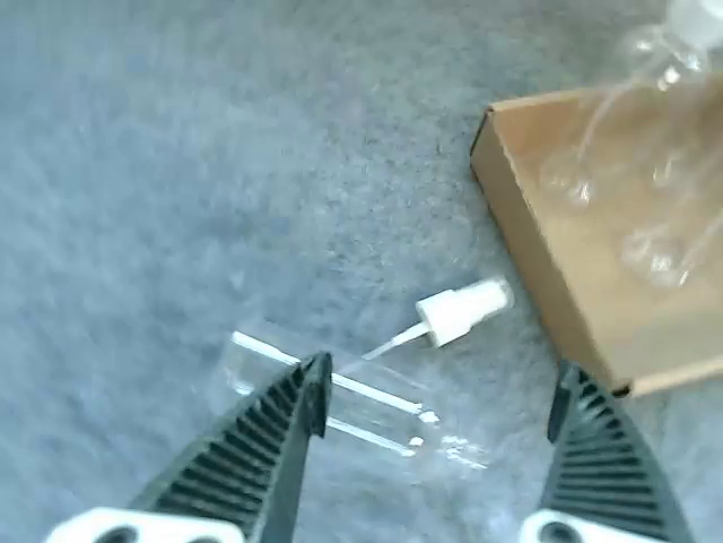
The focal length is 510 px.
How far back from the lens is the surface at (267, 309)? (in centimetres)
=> ~24.9 centimetres
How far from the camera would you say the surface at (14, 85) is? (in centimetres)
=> ~29.0 centimetres
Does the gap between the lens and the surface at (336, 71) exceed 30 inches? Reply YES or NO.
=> NO
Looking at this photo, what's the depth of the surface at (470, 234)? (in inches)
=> ~10.8 inches
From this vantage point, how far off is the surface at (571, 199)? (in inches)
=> ~11.3 inches
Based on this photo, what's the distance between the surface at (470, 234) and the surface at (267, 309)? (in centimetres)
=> ~11.4 centimetres
